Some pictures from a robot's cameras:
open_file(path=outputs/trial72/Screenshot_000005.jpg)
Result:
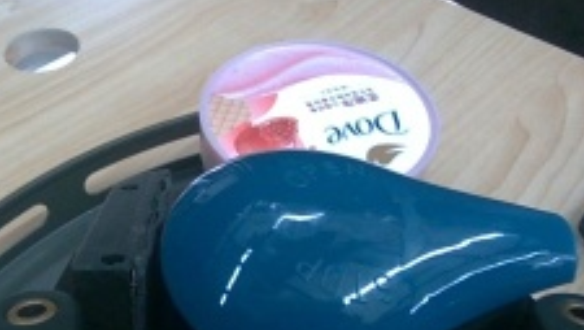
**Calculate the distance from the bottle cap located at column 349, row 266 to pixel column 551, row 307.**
1 in

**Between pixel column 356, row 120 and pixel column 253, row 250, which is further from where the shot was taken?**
Pixel column 356, row 120

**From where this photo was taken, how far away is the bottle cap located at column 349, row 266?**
3 in

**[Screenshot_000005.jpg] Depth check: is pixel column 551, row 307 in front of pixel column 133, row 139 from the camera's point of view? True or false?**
True

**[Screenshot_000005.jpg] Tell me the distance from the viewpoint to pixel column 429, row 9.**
17 in

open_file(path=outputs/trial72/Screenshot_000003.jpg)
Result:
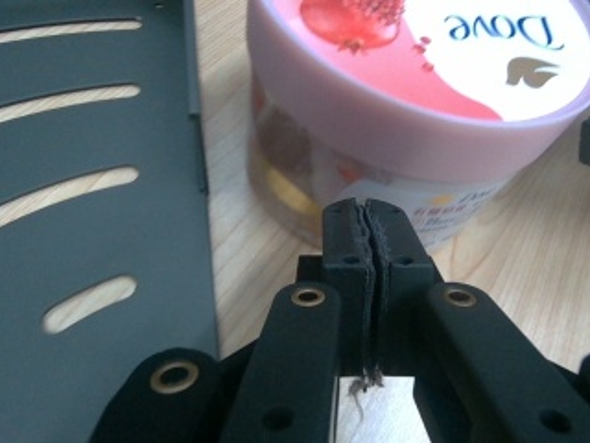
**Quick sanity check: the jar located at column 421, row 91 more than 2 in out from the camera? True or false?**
True

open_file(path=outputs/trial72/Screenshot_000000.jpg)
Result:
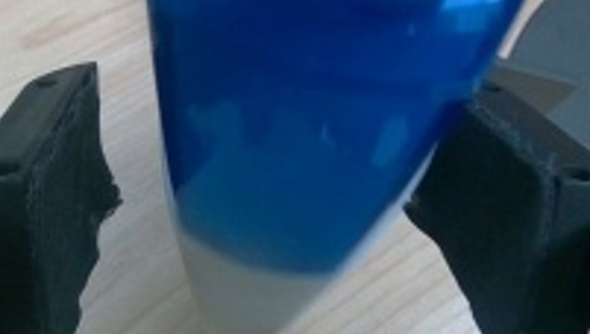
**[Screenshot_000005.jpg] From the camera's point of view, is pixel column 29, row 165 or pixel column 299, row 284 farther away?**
Pixel column 29, row 165

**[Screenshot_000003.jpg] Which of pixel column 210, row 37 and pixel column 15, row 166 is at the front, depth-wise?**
Pixel column 15, row 166

